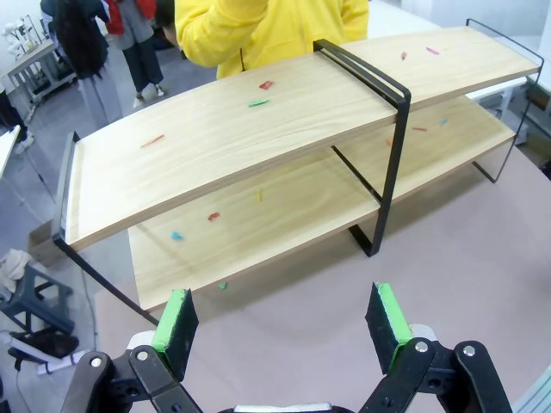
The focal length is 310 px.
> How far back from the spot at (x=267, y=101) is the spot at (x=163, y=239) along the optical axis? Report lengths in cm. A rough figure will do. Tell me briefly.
Relative to the spot at (x=267, y=101), the spot at (x=163, y=239) is further back by 12 centimeters.
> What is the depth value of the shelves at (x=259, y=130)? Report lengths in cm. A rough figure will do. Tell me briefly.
The depth of the shelves at (x=259, y=130) is 34 centimeters.
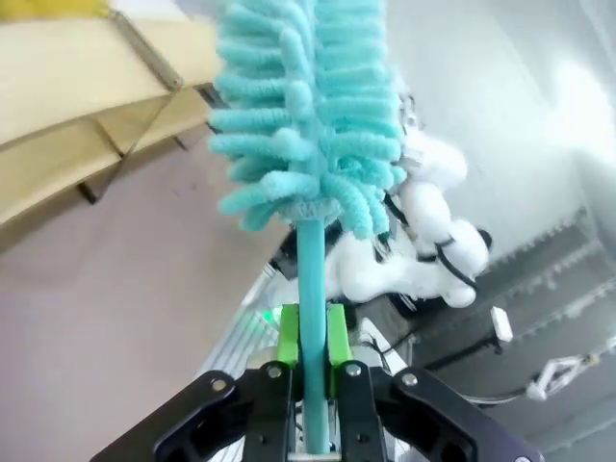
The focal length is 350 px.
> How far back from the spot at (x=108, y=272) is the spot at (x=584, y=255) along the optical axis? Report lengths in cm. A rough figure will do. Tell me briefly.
Relative to the spot at (x=108, y=272), the spot at (x=584, y=255) is further back by 218 centimeters.
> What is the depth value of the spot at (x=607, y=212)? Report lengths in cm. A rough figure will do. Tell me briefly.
The depth of the spot at (x=607, y=212) is 252 centimeters.
